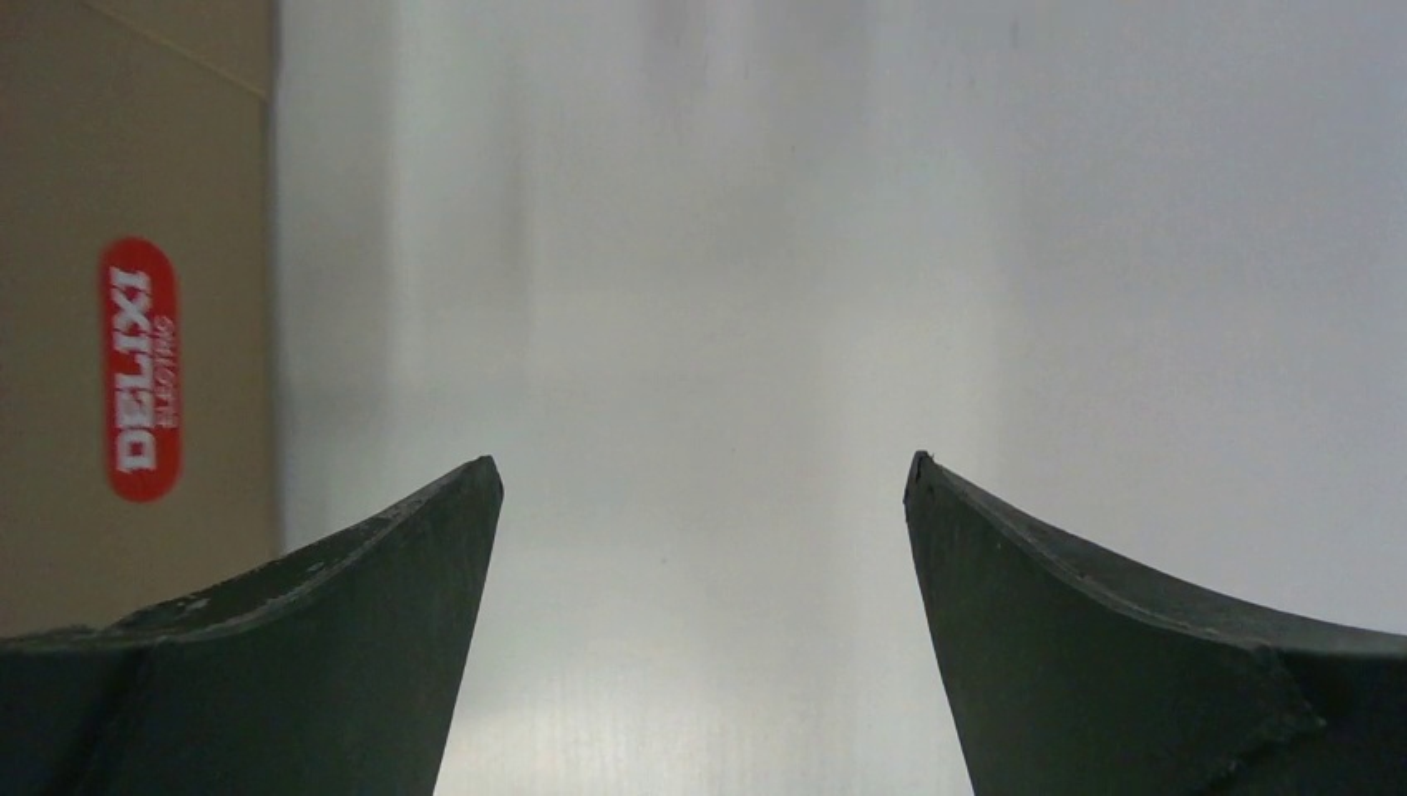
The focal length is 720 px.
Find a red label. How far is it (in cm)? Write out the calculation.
Position in the image: (138, 368)
Edge pixels: (138, 237), (146, 501)
Span in the image = √((146 - 138)² + (501 - 237)²) = 264 px
True span ≈ 7.9 cm
Distance = focal length · true span / span in the image = 720 · 7.9 / 264 = 21.5 cm
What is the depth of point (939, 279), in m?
0.245
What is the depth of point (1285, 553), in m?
0.233
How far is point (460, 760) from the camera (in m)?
0.271
